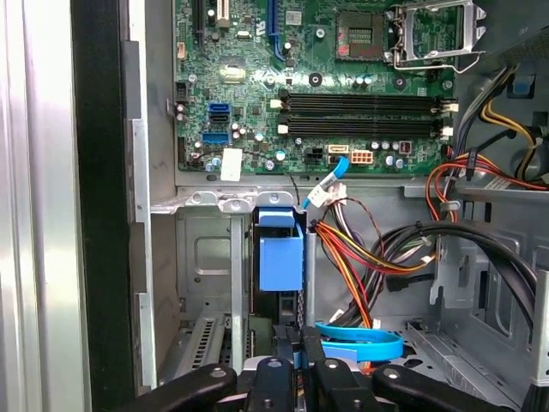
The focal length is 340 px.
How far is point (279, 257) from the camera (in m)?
0.166
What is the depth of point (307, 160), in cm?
30.1
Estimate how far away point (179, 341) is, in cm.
28.1
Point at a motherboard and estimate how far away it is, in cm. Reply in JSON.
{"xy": [290, 81], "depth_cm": 29.4}
